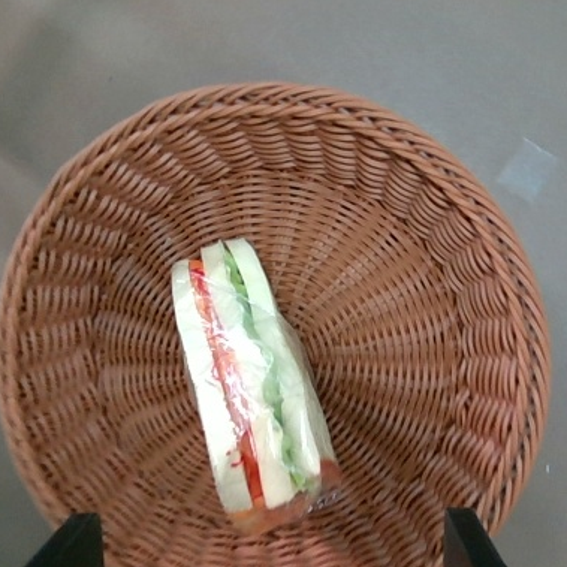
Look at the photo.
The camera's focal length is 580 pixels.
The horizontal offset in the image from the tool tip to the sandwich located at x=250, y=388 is 1.5 centimeters to the left.
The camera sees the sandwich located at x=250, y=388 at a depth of 25.7 centimeters.
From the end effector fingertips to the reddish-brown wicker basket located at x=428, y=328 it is 18.9 centimeters.
